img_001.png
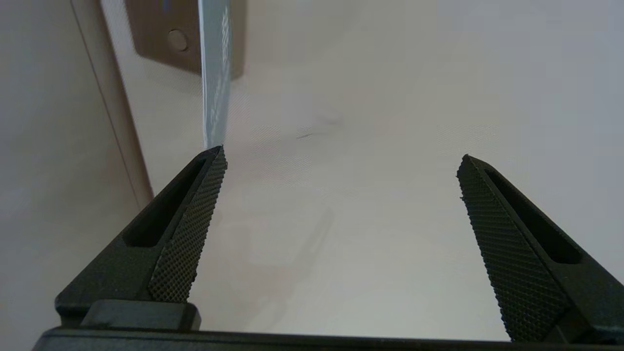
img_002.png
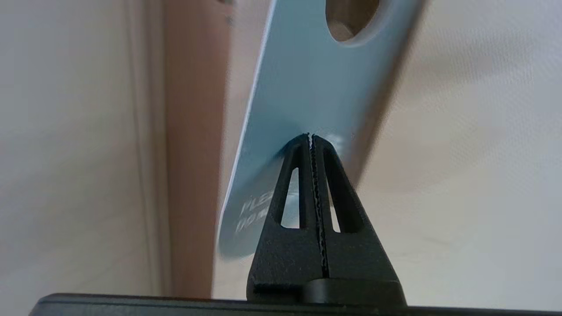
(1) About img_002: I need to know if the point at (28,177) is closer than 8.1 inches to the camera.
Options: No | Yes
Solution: No
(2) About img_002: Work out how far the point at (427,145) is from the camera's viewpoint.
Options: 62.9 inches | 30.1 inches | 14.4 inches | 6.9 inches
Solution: 6.9 inches
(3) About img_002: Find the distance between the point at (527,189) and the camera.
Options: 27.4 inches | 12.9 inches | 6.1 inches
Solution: 6.1 inches
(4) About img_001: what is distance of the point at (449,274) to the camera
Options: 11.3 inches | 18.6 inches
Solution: 11.3 inches
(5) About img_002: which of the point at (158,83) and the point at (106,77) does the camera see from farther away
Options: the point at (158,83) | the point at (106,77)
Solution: the point at (158,83)
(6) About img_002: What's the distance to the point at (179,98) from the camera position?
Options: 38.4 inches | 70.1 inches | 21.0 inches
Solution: 21.0 inches
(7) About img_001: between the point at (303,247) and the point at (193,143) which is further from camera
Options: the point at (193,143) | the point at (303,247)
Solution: the point at (303,247)
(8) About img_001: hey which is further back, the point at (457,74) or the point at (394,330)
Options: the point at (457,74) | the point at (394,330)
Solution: the point at (394,330)
